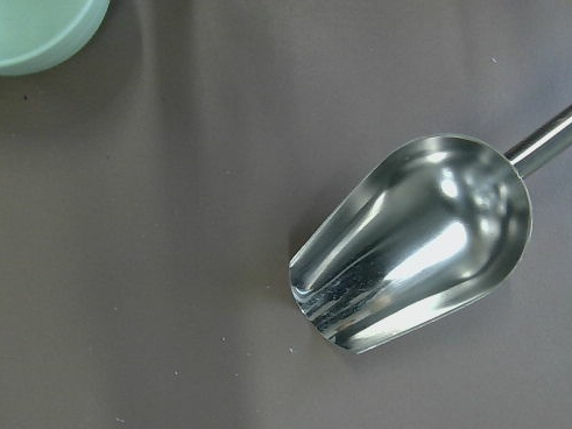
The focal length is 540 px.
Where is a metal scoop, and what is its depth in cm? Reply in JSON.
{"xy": [410, 246], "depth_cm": 31.5}
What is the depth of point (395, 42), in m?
0.342
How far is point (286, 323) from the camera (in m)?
0.344
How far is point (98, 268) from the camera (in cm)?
34.5
